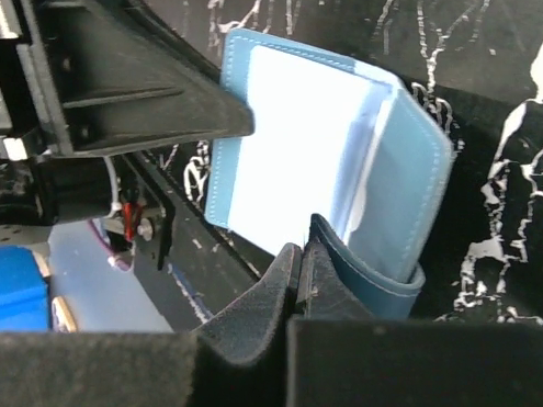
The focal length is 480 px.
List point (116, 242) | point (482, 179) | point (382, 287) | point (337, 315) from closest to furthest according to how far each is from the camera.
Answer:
point (337, 315) → point (382, 287) → point (482, 179) → point (116, 242)

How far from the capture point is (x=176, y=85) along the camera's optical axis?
0.212 metres

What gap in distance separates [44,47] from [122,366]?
18.9 centimetres

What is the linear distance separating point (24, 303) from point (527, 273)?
2.558 ft

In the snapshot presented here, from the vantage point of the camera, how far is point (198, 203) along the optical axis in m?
0.351

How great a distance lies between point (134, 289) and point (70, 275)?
23.5cm

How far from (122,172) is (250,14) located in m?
0.226

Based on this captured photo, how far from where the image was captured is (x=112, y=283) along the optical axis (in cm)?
53.9

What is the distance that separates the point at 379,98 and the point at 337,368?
0.158 m

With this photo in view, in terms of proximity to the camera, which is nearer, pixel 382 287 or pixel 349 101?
pixel 382 287

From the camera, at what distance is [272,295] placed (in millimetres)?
99

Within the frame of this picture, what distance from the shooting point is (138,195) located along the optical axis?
42.8 cm

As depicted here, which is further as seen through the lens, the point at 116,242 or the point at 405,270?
the point at 116,242

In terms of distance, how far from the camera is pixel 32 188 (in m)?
0.383

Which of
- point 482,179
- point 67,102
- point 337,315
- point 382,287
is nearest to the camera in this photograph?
point 337,315

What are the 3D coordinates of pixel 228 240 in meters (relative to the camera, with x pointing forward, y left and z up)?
(0.324, 0.027, -0.025)

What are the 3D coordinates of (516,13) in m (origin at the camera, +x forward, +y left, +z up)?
(0.148, -0.081, 0.063)

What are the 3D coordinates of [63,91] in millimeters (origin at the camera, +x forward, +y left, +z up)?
(203, 84, 46)

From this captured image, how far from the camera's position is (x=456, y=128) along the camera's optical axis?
0.173m

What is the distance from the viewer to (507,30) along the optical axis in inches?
5.95

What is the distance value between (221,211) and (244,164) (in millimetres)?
32

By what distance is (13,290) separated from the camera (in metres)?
0.759

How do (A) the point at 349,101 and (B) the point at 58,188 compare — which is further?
(B) the point at 58,188
